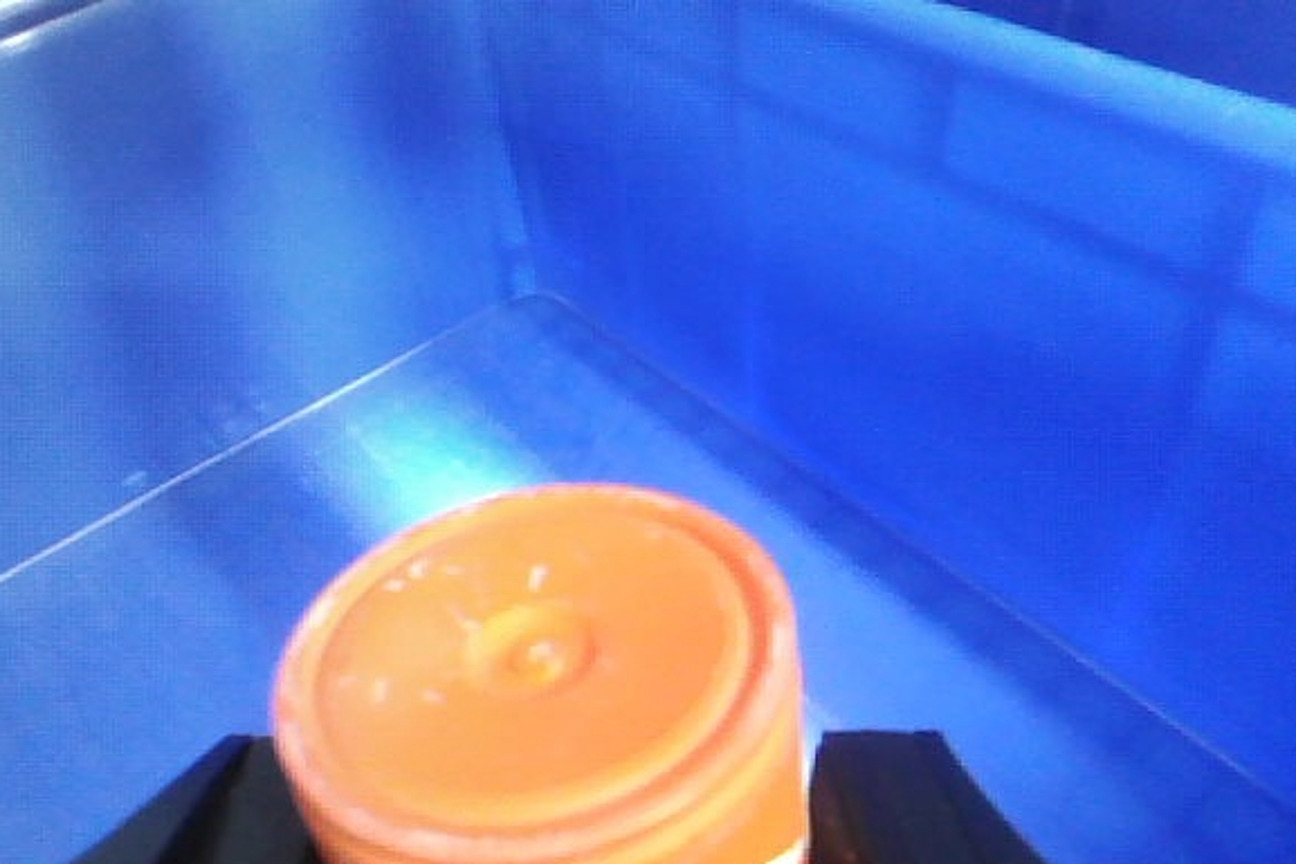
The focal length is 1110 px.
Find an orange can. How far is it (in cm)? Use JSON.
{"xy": [537, 701], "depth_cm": 8.8}
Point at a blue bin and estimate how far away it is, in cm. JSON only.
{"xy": [922, 286], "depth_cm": 28.1}
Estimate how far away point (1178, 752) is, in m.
0.288
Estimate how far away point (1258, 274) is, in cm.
20.6
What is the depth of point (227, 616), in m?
0.356
